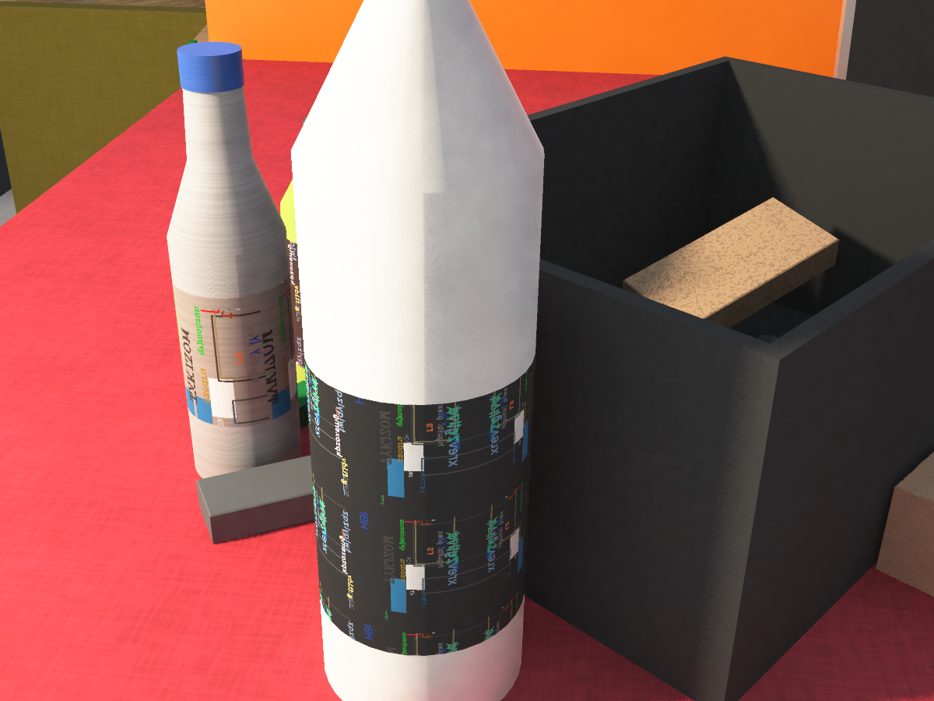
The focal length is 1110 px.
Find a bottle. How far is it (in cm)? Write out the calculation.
Pixel: (230, 279)
Edge pixels: (204, 42), (253, 466)
Size in the image = sqrt((253 - 204)^2 + (466 - 42)^2) = 427 px
True size ≈ 22.1 cm
Distance from the camera = focal length * true size / size in the image = 1110 * 22.1 / 427 = 57.4 cm
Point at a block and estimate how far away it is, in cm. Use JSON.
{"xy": [257, 499], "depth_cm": 56.6}
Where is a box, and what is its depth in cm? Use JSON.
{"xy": [739, 265], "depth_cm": 68.3}
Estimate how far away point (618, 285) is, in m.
0.768
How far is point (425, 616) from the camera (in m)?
0.428
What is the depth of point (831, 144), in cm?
74.3
